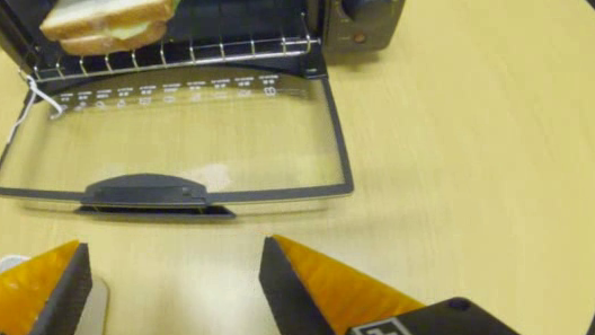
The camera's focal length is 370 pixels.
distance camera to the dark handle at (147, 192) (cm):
22.1
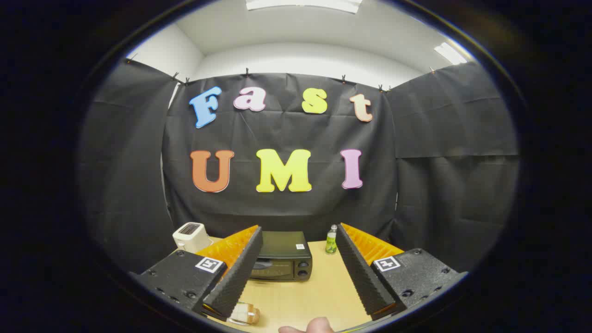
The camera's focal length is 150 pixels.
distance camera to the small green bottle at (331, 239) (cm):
66.7
